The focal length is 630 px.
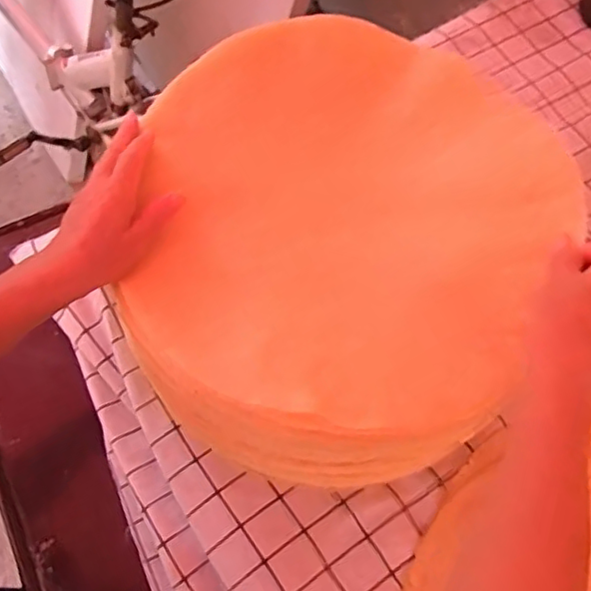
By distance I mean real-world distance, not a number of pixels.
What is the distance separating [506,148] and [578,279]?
0.476ft

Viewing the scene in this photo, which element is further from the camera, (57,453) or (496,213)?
(57,453)

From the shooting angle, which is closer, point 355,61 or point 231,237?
point 231,237

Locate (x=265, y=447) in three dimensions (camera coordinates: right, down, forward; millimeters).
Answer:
(-23, 112, 458)

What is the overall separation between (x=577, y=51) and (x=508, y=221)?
0.397 m

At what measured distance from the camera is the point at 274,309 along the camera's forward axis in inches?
18.56

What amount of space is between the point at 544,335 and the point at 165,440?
327 millimetres

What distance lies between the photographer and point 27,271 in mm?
430

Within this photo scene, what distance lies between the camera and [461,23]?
789 millimetres

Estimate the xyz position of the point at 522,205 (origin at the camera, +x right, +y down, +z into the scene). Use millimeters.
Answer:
(177, -71, 504)

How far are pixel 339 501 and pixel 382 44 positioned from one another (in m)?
0.401

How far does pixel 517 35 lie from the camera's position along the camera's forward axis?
0.778 m

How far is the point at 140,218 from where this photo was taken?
1.537 feet

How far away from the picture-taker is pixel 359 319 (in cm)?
47.5

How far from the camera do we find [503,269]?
0.486 m

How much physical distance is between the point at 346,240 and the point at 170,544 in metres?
0.304

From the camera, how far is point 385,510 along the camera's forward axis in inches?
21.26

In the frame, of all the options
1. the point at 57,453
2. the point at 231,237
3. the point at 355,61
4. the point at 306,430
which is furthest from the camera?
the point at 57,453

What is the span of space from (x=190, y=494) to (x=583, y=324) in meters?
0.339

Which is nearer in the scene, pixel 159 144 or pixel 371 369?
pixel 371 369

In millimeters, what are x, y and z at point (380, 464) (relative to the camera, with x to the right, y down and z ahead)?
(65, 130, 483)

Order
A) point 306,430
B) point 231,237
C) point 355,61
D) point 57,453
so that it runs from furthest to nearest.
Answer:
point 57,453 → point 355,61 → point 231,237 → point 306,430

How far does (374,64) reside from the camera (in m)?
0.554
